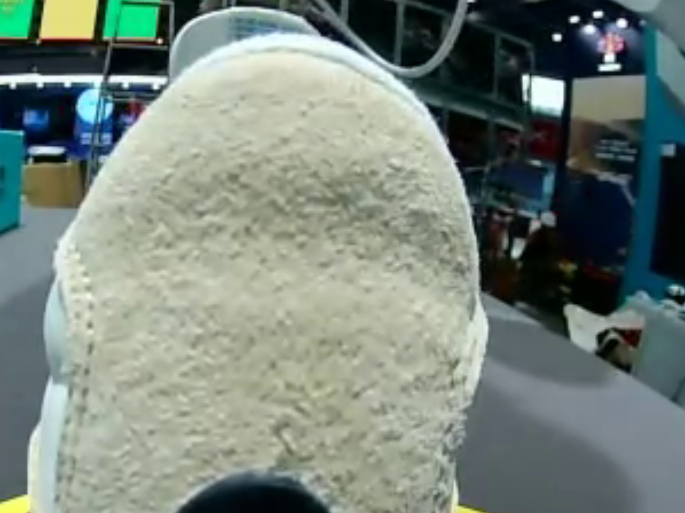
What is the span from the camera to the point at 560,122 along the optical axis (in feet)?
12.430

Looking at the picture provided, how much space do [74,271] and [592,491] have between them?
224mm

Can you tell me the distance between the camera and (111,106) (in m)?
3.955

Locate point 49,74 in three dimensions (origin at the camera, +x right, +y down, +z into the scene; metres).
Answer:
(-2.901, -2.030, 4.133)

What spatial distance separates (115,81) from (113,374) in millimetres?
4826

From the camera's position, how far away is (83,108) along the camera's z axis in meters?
3.975

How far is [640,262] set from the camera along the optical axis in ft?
7.500

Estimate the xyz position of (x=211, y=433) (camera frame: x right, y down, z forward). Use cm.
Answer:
(-1.5, 2.1, 5.4)

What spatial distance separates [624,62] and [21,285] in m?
4.276

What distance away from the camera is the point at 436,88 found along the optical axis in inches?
103.84

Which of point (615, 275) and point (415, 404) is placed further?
point (615, 275)

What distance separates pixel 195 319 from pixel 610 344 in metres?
2.200

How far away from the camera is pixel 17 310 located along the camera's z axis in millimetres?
278

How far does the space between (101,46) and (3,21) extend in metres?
1.298

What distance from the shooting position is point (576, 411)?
27.2 centimetres

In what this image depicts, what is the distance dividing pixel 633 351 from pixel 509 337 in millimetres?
1702

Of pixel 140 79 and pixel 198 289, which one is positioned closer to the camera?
pixel 198 289

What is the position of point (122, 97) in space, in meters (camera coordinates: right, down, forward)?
(-1.955, -1.549, 4.017)

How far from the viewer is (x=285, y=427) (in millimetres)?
56

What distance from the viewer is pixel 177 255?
5.8cm

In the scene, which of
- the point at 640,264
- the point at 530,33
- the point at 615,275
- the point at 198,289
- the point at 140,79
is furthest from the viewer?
the point at 140,79

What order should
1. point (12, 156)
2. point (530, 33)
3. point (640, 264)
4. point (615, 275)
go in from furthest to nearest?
point (530, 33) > point (615, 275) > point (640, 264) > point (12, 156)
